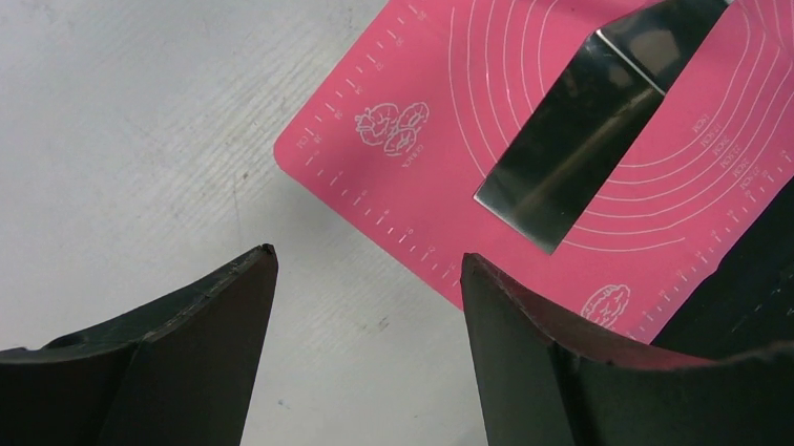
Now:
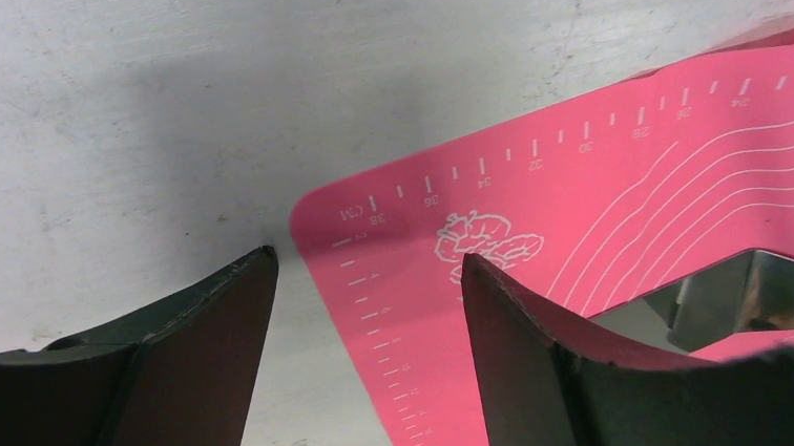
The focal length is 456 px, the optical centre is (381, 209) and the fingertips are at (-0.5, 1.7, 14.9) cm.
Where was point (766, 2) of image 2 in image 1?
out of view
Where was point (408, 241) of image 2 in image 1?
[344, 143]
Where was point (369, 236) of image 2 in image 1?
[321, 150]
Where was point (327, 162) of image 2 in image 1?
[273, 122]
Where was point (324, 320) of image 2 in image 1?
[332, 215]
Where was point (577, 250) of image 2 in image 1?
[454, 99]
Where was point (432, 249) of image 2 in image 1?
[361, 141]
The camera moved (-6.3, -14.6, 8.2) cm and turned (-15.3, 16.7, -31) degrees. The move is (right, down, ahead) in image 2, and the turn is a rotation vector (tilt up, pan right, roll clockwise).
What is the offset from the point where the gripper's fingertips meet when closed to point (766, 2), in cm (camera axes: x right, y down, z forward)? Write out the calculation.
Match in image 1: out of view, so can't triangulate
Estimated depth ≈ 14.4 cm
Right of the camera ≈ 12.3 cm
Down from the camera ≈ -6.6 cm
From the fingertips = (right, down, depth) − fingertips = (12.3, -6.6, 14.4) − (-0.5, 1.7, 14.9) = (12.8, -8.3, -0.5) cm
If I closed now, would that point be between the fingertips? no
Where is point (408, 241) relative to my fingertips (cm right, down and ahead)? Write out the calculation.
Match in image 1: (344, 143)
Lens distortion: small
With the camera's turn undone = (344, 143) rotated by (15.3, -16.7, 31) degrees = (282, -42)
Disparity in y = -42 − 241 = -283 px
Pixels from centre = -42 − 209 = -251 px
Depth = (focal length × move down − pixels from centre × move ahead) / disparity = (456 × (-14.6) − (-251) × 8.2) / (-283) = (-6657.6 − (-2058.2)) / (-283) = -4599.4 / (-283) = 16.3 cm
Right of the camera = (x − centre x) × depth / focal length = (408 − 381) × 16.3 / 456 = 1.0 cm
Down from the camera = (y − centre y) × depth / focal length = (241 − 209) × 16.3 / 456 = 1.1 cm
From the fingertips = (right, down, depth) − fingertips = (1.0, 1.1, 16.3) − (-0.5, 1.7, 14.9) = (1.5, -0.6, 1.4) cm
If I closed now, would that point be between the fingertips? maybe
